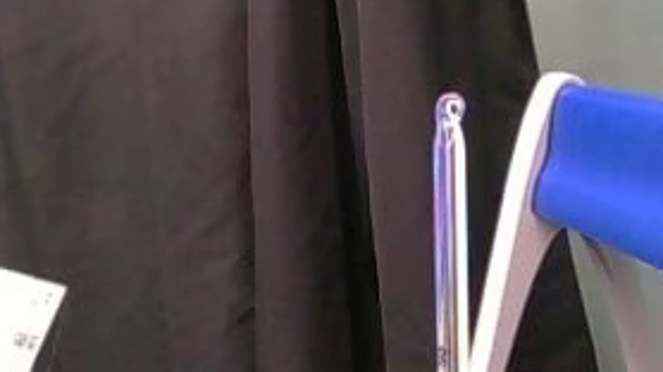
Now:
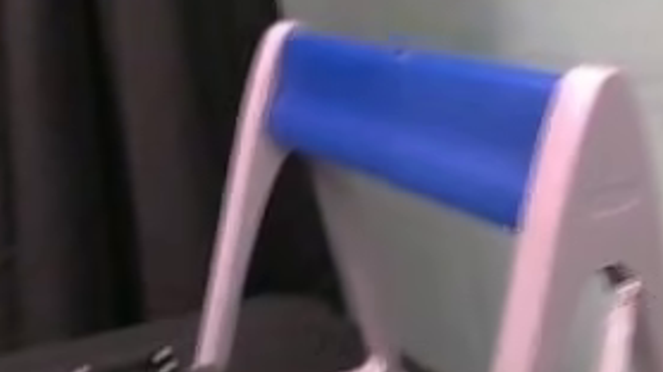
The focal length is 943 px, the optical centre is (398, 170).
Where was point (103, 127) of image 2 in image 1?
[344, 179]
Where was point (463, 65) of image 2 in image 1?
out of view
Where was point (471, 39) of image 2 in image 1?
out of view
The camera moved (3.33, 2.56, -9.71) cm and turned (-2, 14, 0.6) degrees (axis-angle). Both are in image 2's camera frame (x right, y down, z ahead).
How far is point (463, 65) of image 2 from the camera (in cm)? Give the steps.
Same point in image 1: out of view, so can't triangulate
Depth by eye ≈ 43.8 cm
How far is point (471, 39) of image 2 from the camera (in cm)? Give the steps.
Same point in image 1: out of view, so can't triangulate
Depth by eye ≈ 107.1 cm
